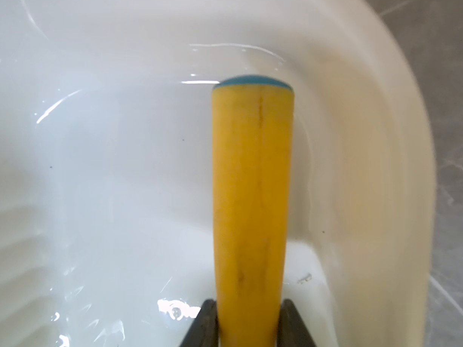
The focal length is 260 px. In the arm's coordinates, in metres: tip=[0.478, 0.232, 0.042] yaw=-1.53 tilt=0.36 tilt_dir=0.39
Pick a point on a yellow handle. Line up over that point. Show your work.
Yellow handle: pixel (239, 169)
Spot straight below the gripper: (244, 313)
Error right in the picture ≈ 0.001 m
Error up in the picture ≈ 0.053 m
Picture right, in the arm's axes = (cos(yaw), sin(yaw)) = (cos(-1.53), sin(-1.53)) = (0.041, -0.999)
Picture up, in the arm's axes = (-sin(yaw), cos(yaw)) = (0.999, 0.041)
Move = error right × picture right + error up × picture up = 0.001 × (0.041, -0.999) + 0.053 × (0.999, 0.041) = (0.053, 0.001) m
New position = tip + move = (0.478, 0.232) + (0.053, 0.001) = (0.531, 0.233) m
Distance to move = √(0.053² + 0.001²) = 0.053 m
Lined up before moving (within 0.02 m)? 0.053 ≥ 0.02, so no
